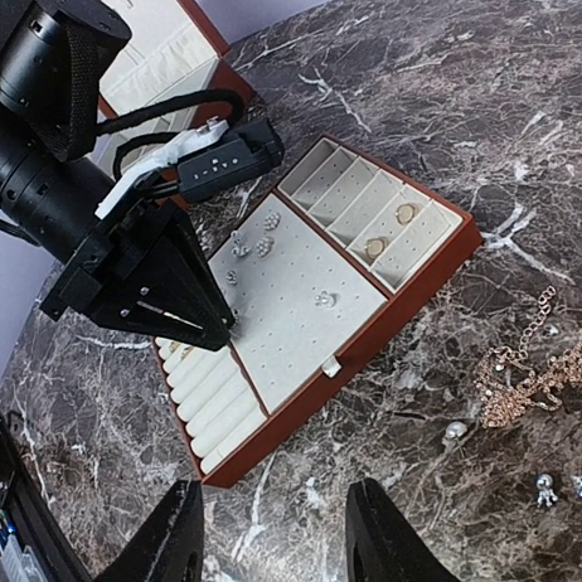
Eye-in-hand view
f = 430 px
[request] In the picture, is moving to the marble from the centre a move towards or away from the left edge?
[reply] away from
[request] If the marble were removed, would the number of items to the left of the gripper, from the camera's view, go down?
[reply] no
